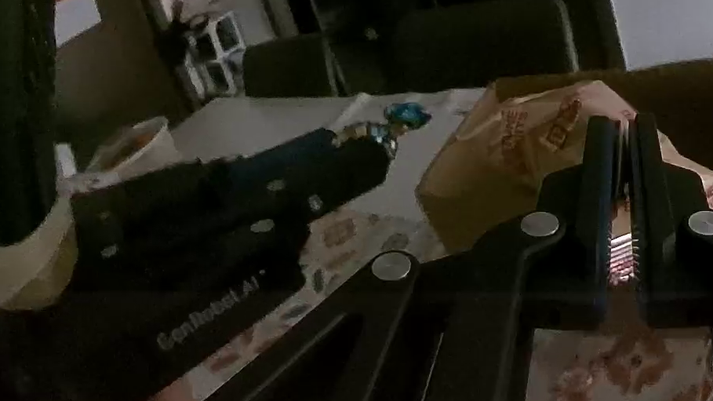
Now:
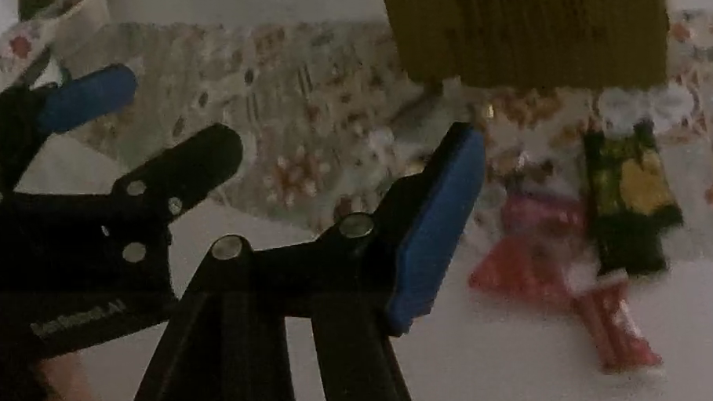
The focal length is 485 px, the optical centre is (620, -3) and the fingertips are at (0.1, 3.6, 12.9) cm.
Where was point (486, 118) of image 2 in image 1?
[585, 386]
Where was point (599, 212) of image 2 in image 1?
out of view
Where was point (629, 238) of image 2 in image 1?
out of view
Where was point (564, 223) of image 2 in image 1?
out of view
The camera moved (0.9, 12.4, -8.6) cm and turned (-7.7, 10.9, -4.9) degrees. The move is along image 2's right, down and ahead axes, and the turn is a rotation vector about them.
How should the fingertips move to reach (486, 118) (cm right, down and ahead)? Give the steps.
In image 1: (585, 386)
Lens distortion: too large to triangulate
Depth ≈ 35.8 cm
Right of the camera ≈ -10.3 cm
Down from the camera ≈ 9.4 cm
Offset = (right, down, depth) - fingertips = (-10.3, 9.4, 35.8) - (0.1, 3.6, 12.9) = (-10.4, 5.8, 22.9) cm
If I closed now, would that point be between the fingertips? no
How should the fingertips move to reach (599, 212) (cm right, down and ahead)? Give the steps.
In image 1: out of view, so can't triangulate
Depth ≈ 26.4 cm
Right of the camera ≈ -1.2 cm
Down from the camera ≈ 12.5 cm
Offset = (right, down, depth) - fingertips = (-1.2, 12.5, 26.4) - (0.1, 3.6, 12.9) = (-1.3, 8.9, 13.5) cm
If I closed now, would that point be between the fingertips? no
